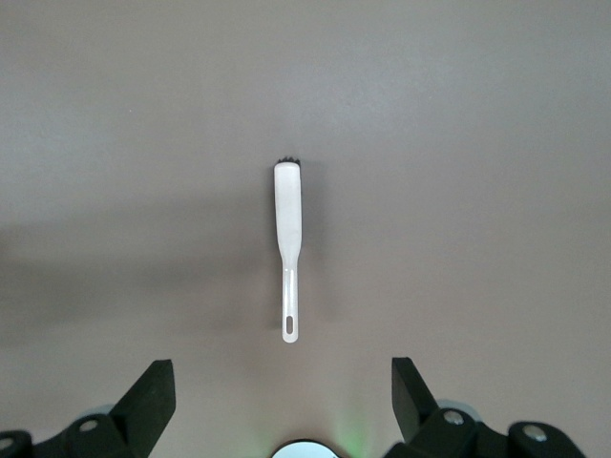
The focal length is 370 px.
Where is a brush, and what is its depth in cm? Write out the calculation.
Location: (287, 220)
Edge pixels: (286, 160), (292, 342)
Size in pixels = √((292 − 286)² + (342 − 160)²) = 182 px
Real size ≈ 28.7 cm
Distance = focal length × real size / size in pixels = 370 × 28.7 / 182 = 58.3 cm
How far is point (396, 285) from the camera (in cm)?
64.8
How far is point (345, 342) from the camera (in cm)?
67.2
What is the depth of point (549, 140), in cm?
58.7
